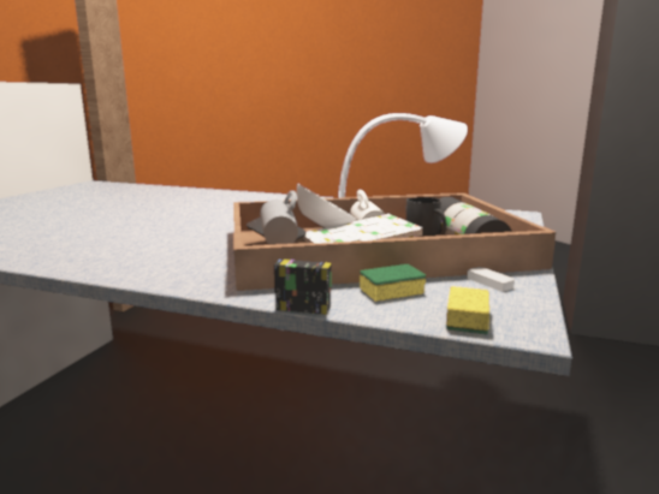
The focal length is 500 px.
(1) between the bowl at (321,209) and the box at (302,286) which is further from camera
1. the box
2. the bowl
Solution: 2
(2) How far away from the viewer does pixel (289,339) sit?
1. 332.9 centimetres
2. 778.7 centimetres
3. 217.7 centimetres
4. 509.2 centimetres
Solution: 3
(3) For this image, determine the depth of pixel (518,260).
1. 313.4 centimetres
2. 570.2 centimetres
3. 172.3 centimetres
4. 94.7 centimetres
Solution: 4
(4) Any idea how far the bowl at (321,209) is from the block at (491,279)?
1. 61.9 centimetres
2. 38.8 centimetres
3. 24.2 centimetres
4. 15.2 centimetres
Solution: 2
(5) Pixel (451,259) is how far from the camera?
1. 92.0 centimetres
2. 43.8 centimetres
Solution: 1
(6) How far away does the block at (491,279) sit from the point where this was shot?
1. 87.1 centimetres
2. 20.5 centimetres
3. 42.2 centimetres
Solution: 1
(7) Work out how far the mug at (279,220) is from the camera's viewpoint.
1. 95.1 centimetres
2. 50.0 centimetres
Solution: 1
